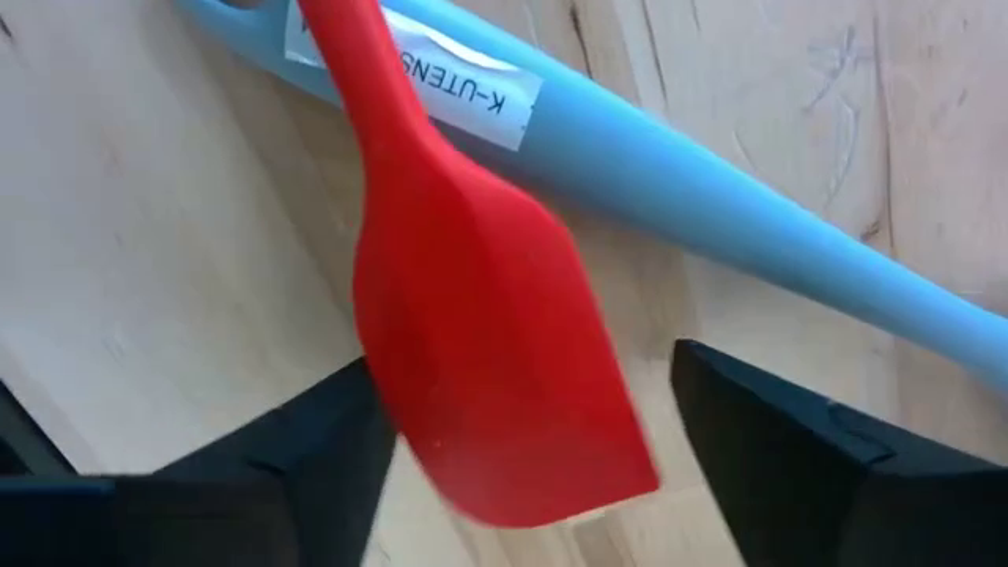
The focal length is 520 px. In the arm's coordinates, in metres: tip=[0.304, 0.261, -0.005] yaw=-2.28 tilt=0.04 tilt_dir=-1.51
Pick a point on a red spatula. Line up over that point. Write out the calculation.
Red spatula: at (492, 361)
Going straight down, the gripper lands at: (552, 368)
Gap right in the image ≈ -0.013 m
Gap up in the image ≈ 0.019 m
Image right, in the arm's axes = (cos(yaw), sin(yaw)) = (cos(-2.28), sin(-2.28)) = (-0.651, -0.759)
Image up, in the arm's axes = (-sin(yaw), cos(yaw)) = (0.759, -0.651)
Move = gap right · image right + gap up · image up = -0.013 · (-0.651, -0.759) + 0.019 · (0.759, -0.651) = (0.023, -0.003) m
Target = tip + move = (0.304, 0.261) + (0.023, -0.003) = (0.327, 0.258) m
Distance to move = √(0.023² + (-0.003)²) = 0.023 m
Lined up before the move (within 0.02 m)? 0.023 ≥ 0.02, so no
